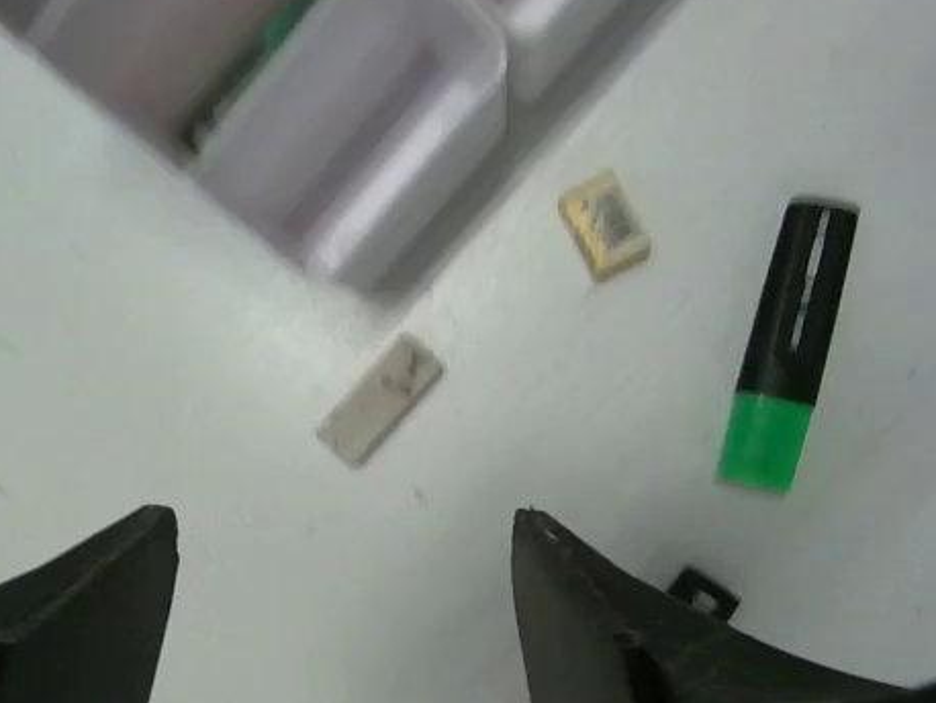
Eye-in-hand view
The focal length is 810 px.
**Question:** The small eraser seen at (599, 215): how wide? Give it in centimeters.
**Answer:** 2.2 cm

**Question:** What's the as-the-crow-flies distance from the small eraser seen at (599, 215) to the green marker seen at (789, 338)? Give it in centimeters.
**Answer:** 8.0 cm

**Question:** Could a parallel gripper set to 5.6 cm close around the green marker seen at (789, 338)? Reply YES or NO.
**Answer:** YES

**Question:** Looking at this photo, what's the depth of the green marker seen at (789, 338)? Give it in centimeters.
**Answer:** 28.2 cm

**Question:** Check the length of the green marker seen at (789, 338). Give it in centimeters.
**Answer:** 10.3 cm

